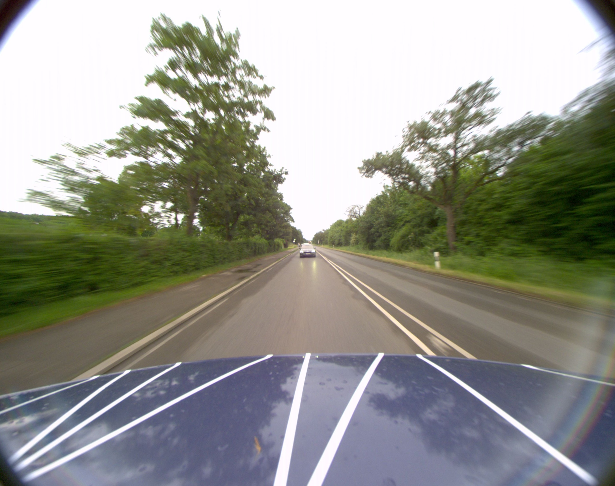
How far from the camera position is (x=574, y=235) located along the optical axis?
8695mm

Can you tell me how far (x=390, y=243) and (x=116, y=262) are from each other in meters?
25.8

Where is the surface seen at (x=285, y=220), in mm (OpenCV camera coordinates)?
(-3939, -4251, 36665)

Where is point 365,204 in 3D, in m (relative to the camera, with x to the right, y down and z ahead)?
(10.14, -7.24, 38.56)

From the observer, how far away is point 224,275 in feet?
37.3

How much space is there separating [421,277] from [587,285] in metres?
4.92

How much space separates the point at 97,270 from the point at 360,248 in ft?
120

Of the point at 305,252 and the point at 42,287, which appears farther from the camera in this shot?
the point at 305,252

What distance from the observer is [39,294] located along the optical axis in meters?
5.09

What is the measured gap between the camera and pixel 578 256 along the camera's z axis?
29.6 ft

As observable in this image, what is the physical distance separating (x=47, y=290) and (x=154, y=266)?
13.0ft

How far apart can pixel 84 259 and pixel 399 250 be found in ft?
75.2

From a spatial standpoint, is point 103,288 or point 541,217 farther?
point 541,217

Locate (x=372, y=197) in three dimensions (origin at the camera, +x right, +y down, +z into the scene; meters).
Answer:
(9.69, -7.28, 32.67)

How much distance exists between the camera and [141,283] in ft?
26.2

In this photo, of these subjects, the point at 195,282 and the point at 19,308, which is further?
the point at 195,282

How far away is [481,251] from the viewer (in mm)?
12406

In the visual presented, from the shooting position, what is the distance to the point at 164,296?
272 inches

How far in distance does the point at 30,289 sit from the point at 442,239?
20.6 m

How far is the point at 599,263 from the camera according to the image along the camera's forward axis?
8.49m

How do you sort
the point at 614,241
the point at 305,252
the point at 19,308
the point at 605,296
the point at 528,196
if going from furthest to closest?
the point at 305,252 > the point at 528,196 > the point at 614,241 > the point at 605,296 > the point at 19,308

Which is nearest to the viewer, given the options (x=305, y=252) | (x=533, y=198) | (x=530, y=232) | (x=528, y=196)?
(x=533, y=198)

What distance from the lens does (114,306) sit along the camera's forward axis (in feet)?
18.3
